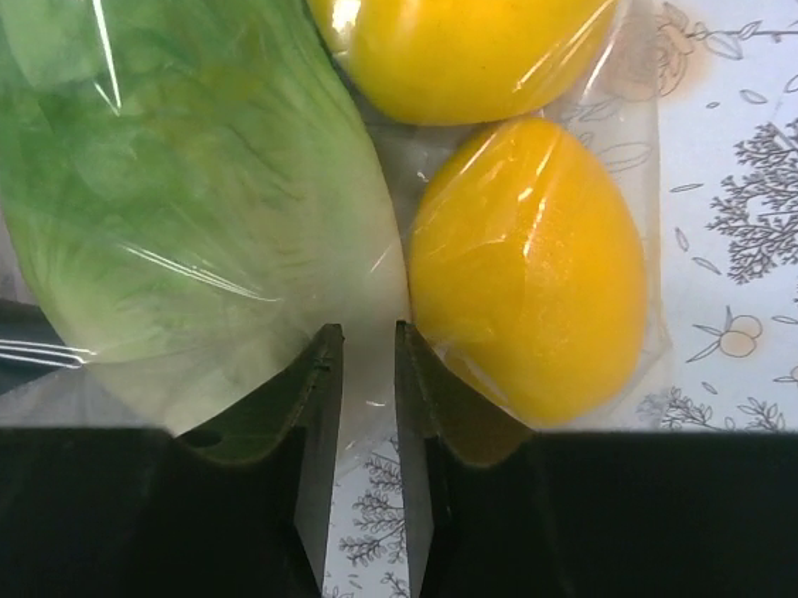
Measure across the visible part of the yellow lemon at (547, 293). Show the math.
True size: about 8.1 cm
Edge pixels: (446, 165), (621, 387)
Apparent size = sqrt((621 - 446)^2 + (387 - 165)^2) = 283 px
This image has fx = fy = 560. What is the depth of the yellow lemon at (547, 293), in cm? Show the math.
Distance = focal length * true size / apparent size = 560 * 8.1 / 283 = 16.0 cm
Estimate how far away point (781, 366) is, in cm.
18.2
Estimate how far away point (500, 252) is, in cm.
15.0
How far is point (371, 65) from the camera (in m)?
0.144
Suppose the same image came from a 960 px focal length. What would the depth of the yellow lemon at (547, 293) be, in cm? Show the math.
Distance = focal length * true size / apparent size = 960 * 8.1 / 283 = 27.5 cm
